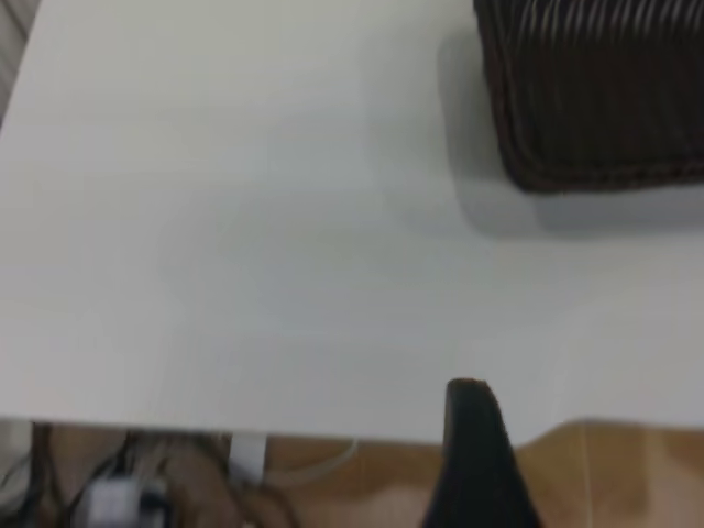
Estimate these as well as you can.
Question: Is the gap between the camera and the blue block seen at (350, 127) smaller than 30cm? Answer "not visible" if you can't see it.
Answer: not visible

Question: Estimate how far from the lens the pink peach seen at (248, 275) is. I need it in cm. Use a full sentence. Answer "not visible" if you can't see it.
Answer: not visible

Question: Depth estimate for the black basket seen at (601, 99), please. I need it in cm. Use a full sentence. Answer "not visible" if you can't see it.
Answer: In camera coordinates, the black basket seen at (601, 99) has a depth of 54.3cm.

